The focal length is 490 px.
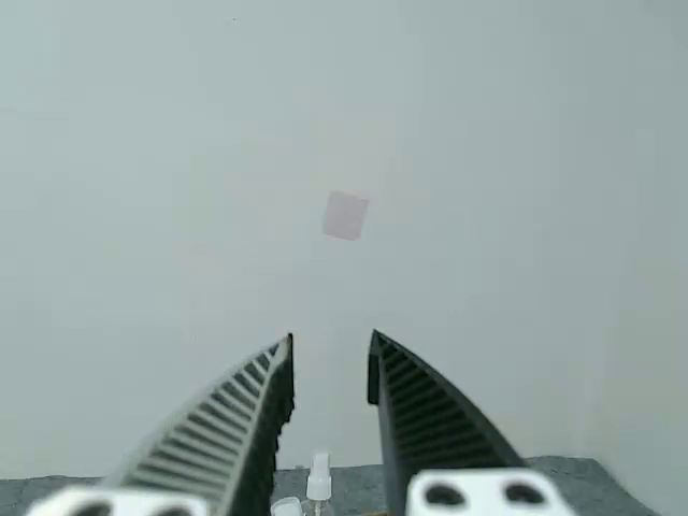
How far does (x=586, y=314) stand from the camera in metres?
0.77

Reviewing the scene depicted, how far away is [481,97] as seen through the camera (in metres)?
0.65

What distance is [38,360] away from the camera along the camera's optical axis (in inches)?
23.59

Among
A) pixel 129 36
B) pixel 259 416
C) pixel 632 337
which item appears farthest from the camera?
pixel 632 337

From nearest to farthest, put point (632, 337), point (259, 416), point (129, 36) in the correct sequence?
point (259, 416) → point (129, 36) → point (632, 337)

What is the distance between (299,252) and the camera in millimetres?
651

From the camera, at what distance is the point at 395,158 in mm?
645

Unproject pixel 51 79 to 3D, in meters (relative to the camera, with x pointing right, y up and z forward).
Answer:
(-0.310, 0.192, 0.538)

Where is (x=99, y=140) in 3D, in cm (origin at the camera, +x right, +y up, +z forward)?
(-26.8, 13.0, 56.1)

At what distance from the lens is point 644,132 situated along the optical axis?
0.70 metres

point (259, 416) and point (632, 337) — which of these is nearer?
point (259, 416)

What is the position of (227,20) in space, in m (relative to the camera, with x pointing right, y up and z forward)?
(-0.122, 0.266, 0.560)

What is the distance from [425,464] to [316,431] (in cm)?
66.9

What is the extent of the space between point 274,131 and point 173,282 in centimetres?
22.7

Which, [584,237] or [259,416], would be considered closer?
[259,416]

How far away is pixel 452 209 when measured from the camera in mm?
684

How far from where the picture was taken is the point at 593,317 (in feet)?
2.56

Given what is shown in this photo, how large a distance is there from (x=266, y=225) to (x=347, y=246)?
0.12 meters

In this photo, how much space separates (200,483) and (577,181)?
29.46 inches

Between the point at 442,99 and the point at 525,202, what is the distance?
19.7 centimetres

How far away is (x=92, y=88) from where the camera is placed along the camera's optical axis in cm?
54.9

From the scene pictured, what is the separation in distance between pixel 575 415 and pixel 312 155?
24.56 inches

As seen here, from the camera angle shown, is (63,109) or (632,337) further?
(632,337)
